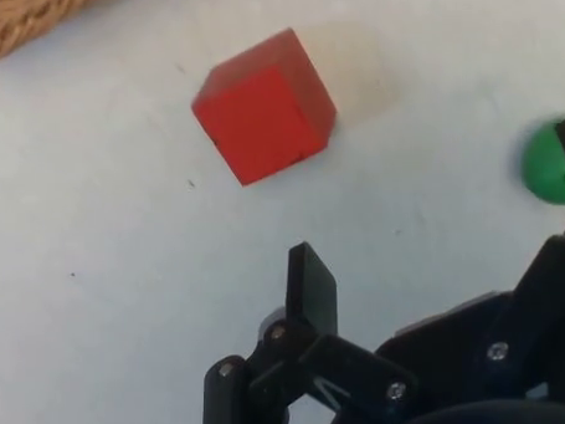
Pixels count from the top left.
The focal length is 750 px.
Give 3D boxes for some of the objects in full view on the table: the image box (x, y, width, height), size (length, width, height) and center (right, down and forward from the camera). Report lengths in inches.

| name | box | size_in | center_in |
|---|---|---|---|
| red cube | [192, 29, 145, 156] | [2.0, 2.0, 2.0] | [-0.2, -2.1, 15.4] |

